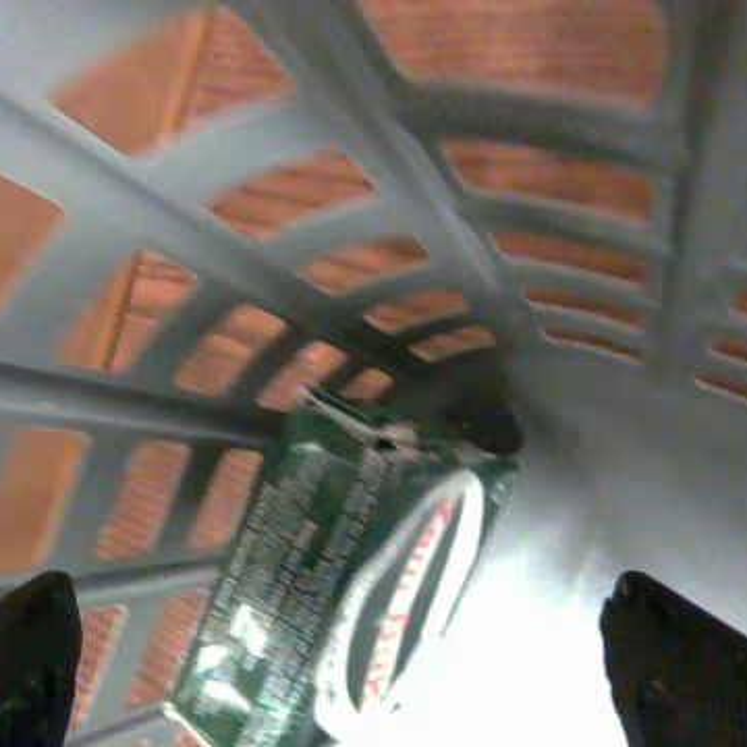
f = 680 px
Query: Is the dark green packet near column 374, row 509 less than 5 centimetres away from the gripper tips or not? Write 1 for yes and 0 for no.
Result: 1
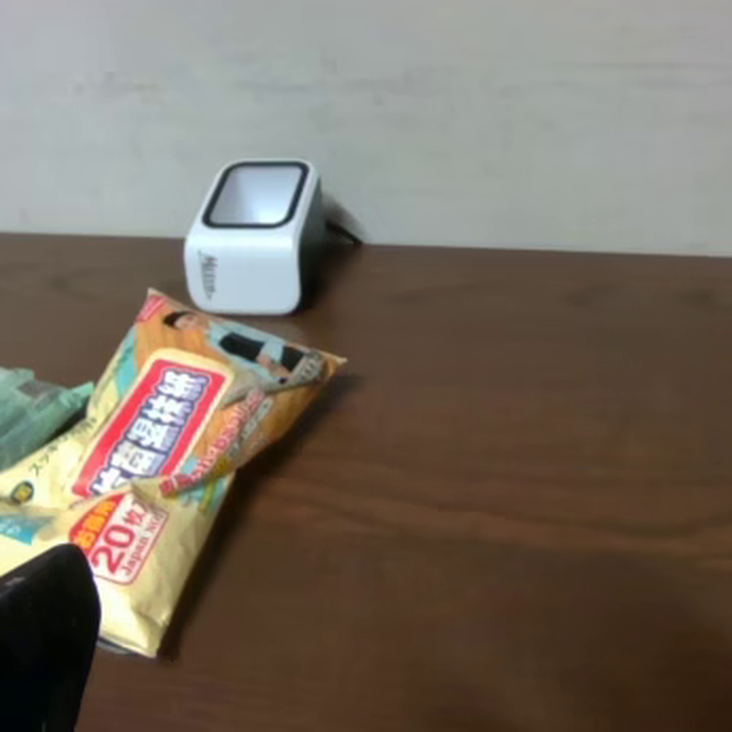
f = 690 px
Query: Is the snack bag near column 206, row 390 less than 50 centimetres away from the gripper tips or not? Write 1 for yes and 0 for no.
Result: 1
